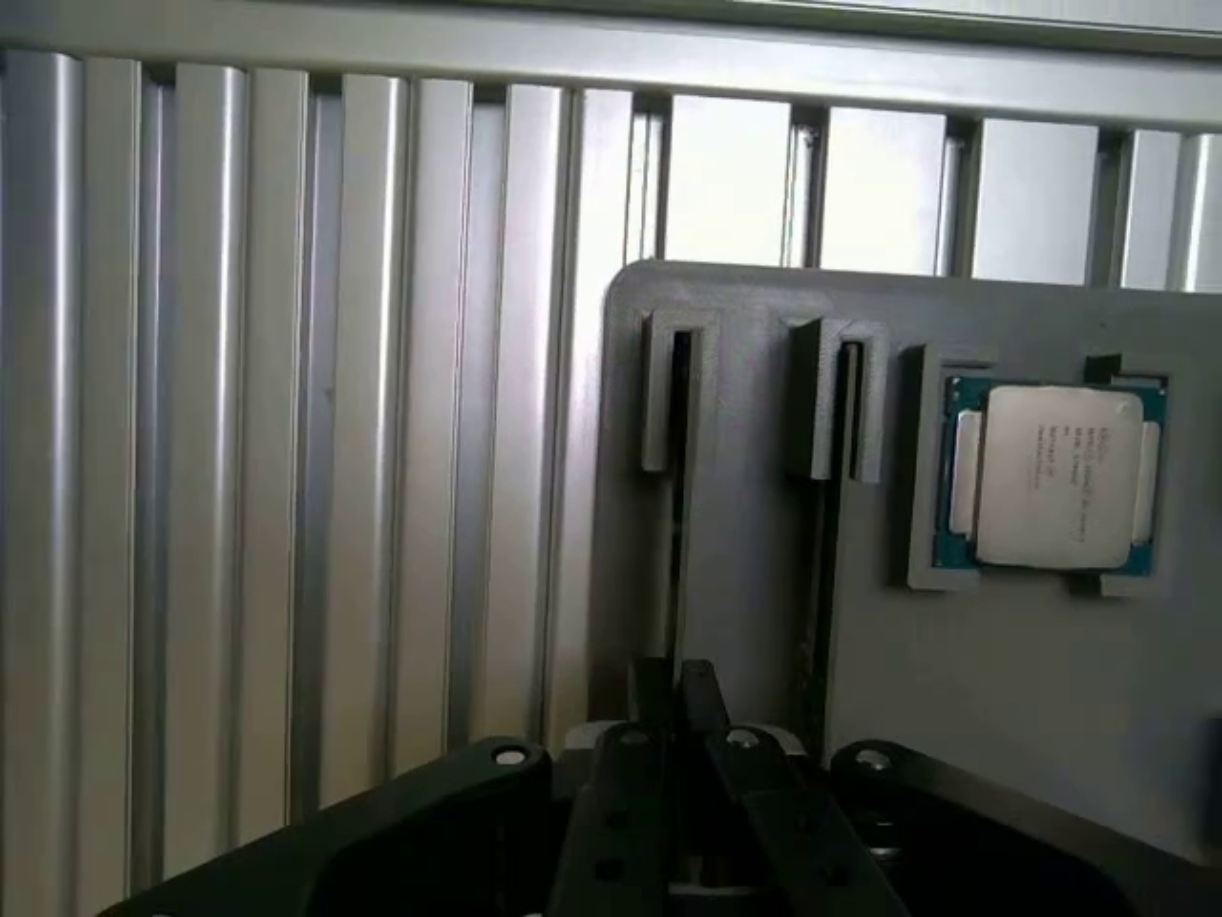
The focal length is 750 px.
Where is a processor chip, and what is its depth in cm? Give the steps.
Position in the image: (1062, 447)
Edges: (1051, 568), (1066, 387)
Size in the image = √((1066 − 1051)² + (568 − 387)²) = 182 px
True size ≈ 4.2 cm
Distance = focal length × true size / size in the image = 750 × 4.2 / 182 = 17.3 cm
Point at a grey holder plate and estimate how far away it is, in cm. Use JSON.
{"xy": [1066, 688], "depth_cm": 19.1}
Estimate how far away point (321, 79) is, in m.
0.185
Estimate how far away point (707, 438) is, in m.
0.183
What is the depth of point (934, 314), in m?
0.184
